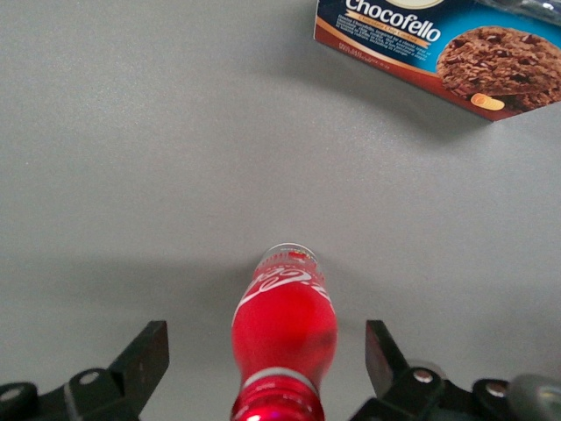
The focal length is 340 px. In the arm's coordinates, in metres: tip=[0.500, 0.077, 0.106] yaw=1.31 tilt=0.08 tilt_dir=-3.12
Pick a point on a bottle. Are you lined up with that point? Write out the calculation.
Bottle: pixel (285, 338)
Where the gripper would land: (263, 326)
Error right in the picture ≈ 0.011 m
Error up in the picture ≈ 0.003 m
Picture right, in the arm's axes = (cos(yaw), sin(yaw)) = (cos(1.31), sin(1.31)) = (0.258, 0.966)
Picture up, in the arm's axes = (-sin(yaw), cos(yaw)) = (-0.966, 0.258)
Move = error right × picture right + error up × picture up = 0.011 × (0.258, 0.966) + 0.003 × (-0.966, 0.258) = (0.000, 0.011) m
Goal = tip + move = (0.500, 0.077) + (0.000, 0.011) = (0.500, 0.088) m
Distance to move = √(0.000² + 0.011²) = 0.011 m
Lined up (within 0.02 m)? 0.011 < 0.02, so yes
